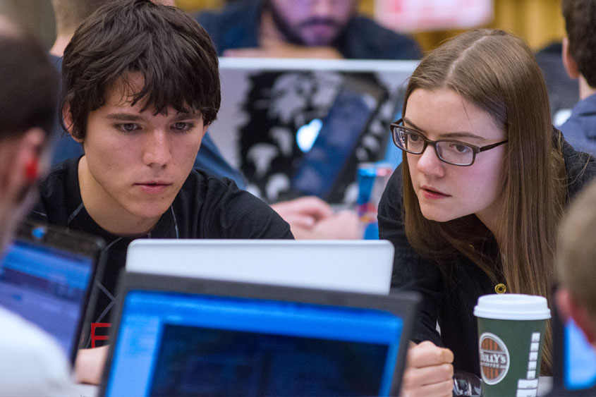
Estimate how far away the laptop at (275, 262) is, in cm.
338.0
